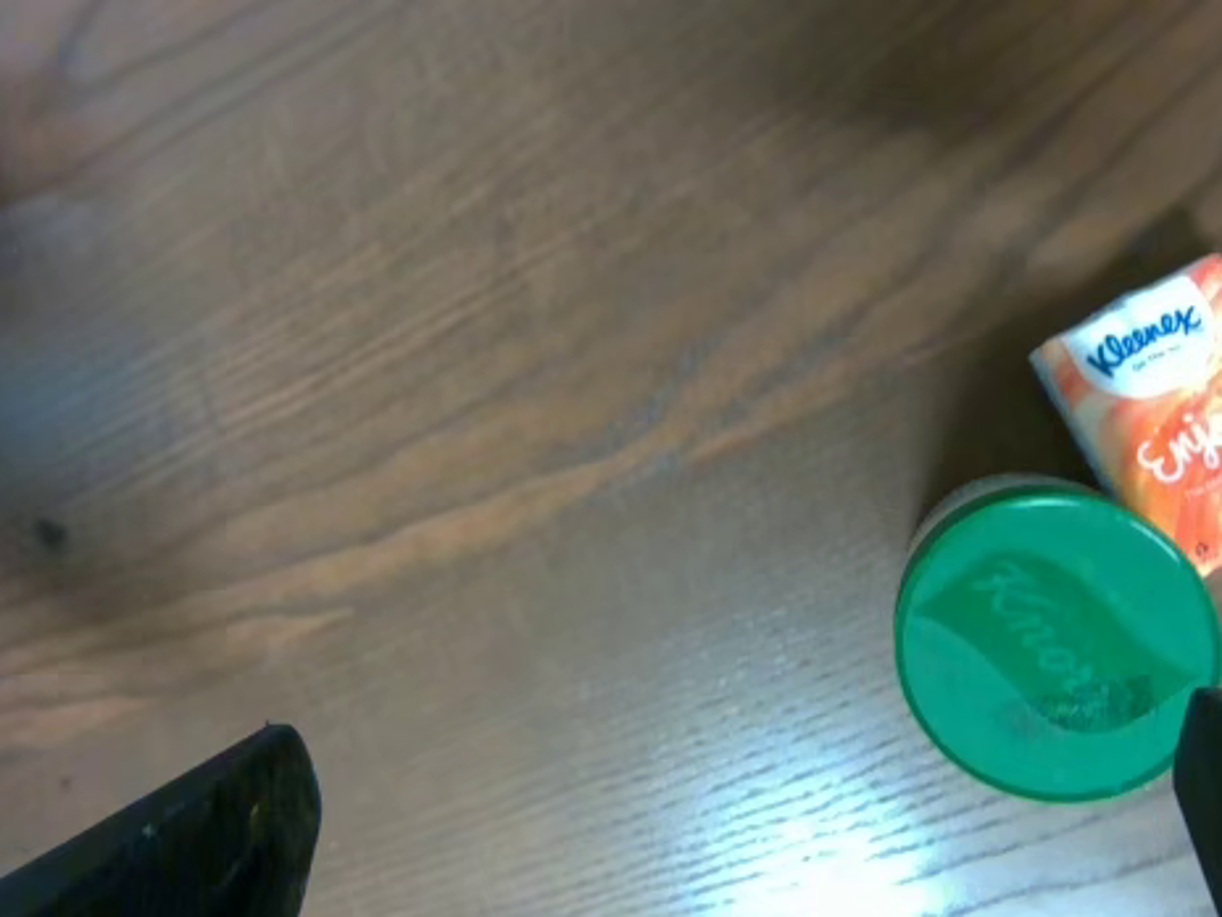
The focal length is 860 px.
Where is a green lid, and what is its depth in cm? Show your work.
Location: (1057, 617)
Endpoints: (971, 773), (1128, 514)
Span in the image = sqrt((1128 - 971)^2 + (773 - 514)^2) = 303 px
True span ≈ 6.2 cm
Distance = focal length * true span / span in the image = 860 * 6.2 / 303 = 17.6 cm
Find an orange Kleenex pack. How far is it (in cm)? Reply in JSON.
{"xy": [1168, 380], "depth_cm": 21.7}
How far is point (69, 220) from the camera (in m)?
0.341
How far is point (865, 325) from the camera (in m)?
0.265
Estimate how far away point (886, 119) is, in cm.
26.1
